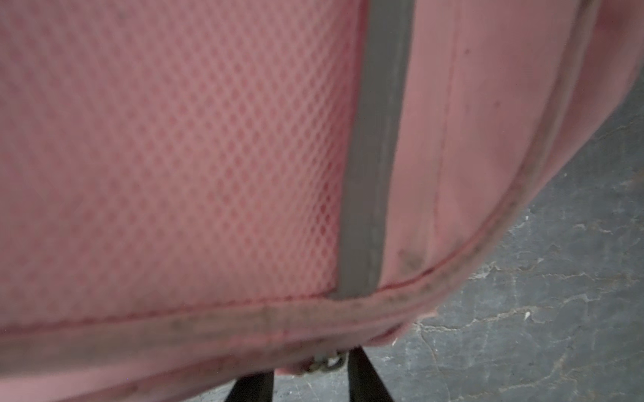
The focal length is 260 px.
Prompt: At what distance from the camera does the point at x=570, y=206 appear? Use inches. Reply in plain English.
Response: In this image, the depth of the point at x=570, y=206 is roughly 8.1 in.

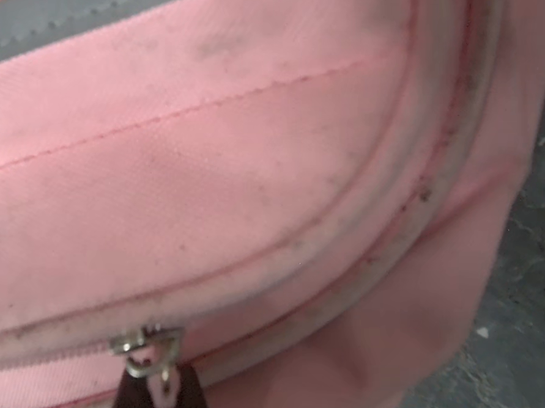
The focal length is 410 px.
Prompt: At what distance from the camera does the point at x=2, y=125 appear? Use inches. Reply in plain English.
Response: In this image, the depth of the point at x=2, y=125 is roughly 2.8 in.

